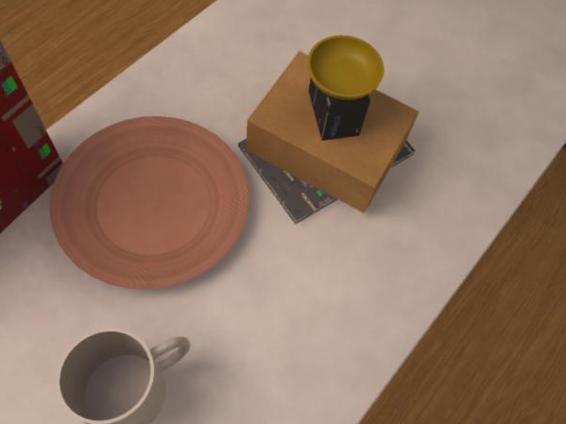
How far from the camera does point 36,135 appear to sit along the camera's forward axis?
0.658 m

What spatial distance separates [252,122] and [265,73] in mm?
154

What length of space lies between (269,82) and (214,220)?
8.64 inches

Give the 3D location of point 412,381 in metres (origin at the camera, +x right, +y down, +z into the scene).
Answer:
(0.341, 0.447, 1.601)

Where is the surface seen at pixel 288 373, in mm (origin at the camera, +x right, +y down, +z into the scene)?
(6, 173, 659)

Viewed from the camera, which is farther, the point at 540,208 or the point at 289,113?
the point at 540,208

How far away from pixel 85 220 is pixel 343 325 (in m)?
0.316

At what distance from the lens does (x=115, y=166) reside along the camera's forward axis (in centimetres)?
74.7

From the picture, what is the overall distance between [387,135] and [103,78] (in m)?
1.460

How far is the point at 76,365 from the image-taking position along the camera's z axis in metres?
0.587

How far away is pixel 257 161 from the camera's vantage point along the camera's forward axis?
757mm

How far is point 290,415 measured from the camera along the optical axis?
640 mm

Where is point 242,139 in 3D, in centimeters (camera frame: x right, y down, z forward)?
(-5.1, -9.3, 78.2)

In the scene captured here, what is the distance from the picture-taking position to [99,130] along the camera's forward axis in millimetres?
747

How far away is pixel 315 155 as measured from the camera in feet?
2.257

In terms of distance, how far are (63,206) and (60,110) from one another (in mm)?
1294

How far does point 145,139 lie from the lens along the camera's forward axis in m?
0.758

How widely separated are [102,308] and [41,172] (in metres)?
0.170

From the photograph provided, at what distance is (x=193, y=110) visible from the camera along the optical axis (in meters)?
0.795
